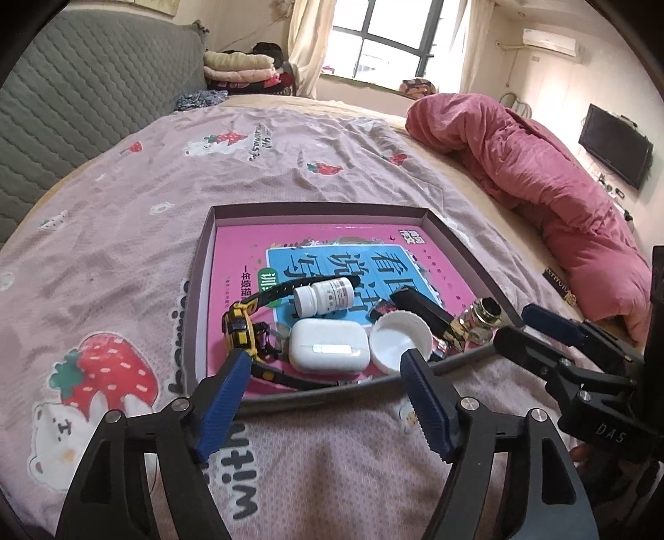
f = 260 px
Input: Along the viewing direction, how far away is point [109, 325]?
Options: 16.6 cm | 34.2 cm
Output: 16.6 cm
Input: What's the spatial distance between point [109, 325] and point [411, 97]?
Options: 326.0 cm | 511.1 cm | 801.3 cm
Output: 326.0 cm
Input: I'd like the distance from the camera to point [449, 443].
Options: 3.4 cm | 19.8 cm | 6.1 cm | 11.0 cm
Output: 6.1 cm
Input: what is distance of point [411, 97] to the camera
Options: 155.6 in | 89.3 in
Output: 89.3 in
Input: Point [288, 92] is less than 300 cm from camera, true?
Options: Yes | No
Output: Yes
